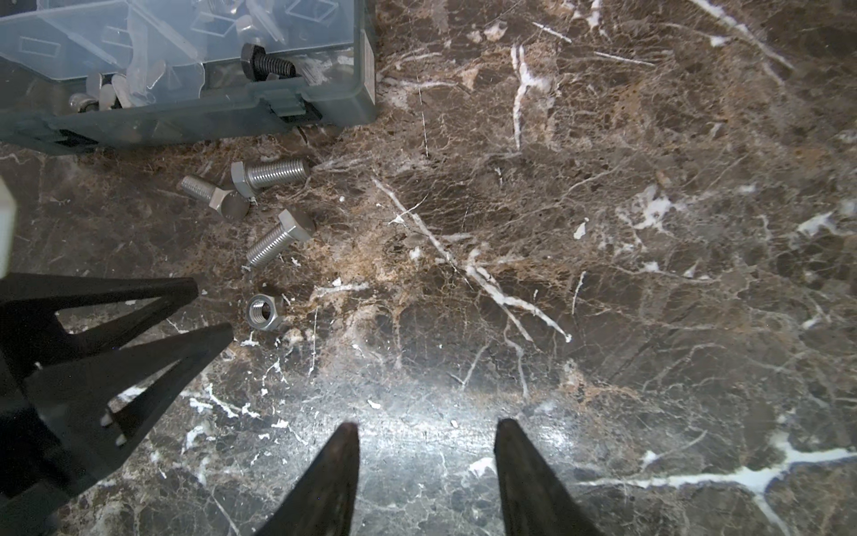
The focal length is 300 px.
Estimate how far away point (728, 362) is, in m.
0.187
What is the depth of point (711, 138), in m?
0.195
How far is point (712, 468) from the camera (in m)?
0.185
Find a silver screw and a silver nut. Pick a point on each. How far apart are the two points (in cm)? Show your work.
Silver screw: pixel (296, 228), depth ≈ 20.6 cm
Silver nut: pixel (263, 317), depth ≈ 22.7 cm
Gap in the image plane ≈ 6.9 cm
Depth gap = 22.7 − 20.6 = 2.1 cm
Total distance = √(gap in the image plane² + depth gap²) = √(6.9² + 2.1²) = 7.2 cm
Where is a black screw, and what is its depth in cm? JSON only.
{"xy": [260, 64], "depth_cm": 22.2}
